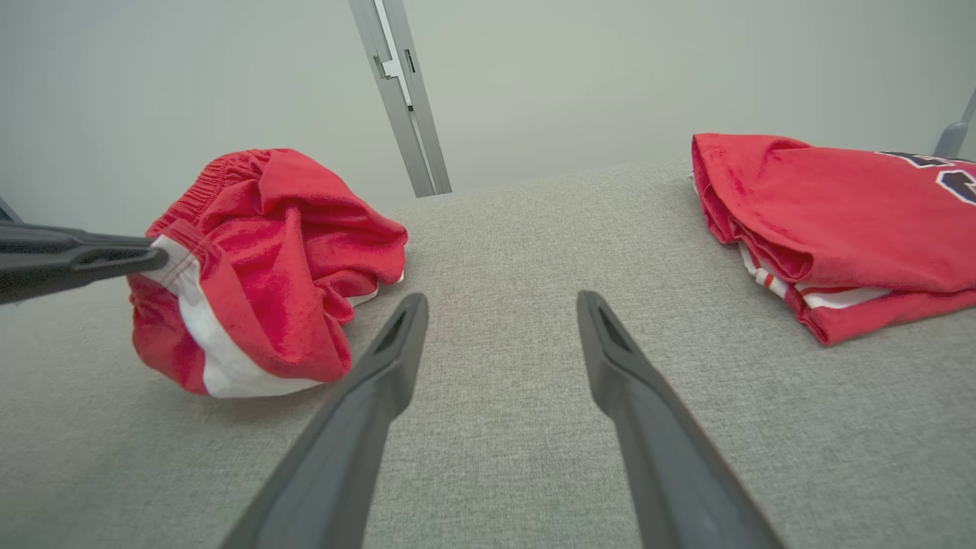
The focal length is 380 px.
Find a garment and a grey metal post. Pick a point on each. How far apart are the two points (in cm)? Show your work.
Garment: at (267, 268), depth ~ 22.2 cm
Grey metal post: at (394, 94), depth ~ 66.3 cm
Difference in the image plane ~ 31.6 cm
Depth difference = 66.3 - 22.2 = 44.1 cm
Straight-line distance = sqrt(difference in the image plane**2 + depth difference**2) = sqrt(31.6**2 + 44.1**2) = 54.3 cm
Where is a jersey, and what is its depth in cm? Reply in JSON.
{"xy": [839, 222], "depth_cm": 22.5}
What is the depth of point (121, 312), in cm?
35.0
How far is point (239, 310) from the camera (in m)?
0.18
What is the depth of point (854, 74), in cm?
59.7
